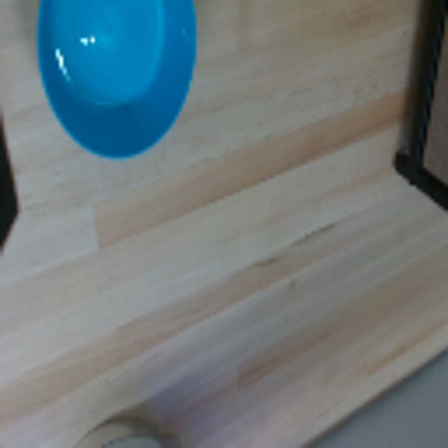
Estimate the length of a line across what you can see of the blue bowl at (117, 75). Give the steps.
Real span ≈ 11.2 cm
Opposite edges: (43, 78), (190, 78)
Span in the image = 190 − 43 = 147 px
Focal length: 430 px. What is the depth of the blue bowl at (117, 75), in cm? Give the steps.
Depth = focal length × real span / span in the image = 430 × 11.2 / 147 = 32.8 cm
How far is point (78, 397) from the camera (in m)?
0.447
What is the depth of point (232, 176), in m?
0.451
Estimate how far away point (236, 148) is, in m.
0.442
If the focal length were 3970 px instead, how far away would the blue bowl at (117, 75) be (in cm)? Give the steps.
Depth = focal length × real span / span in the image = 3970 × 11.2 / 147 = 302.5 cm
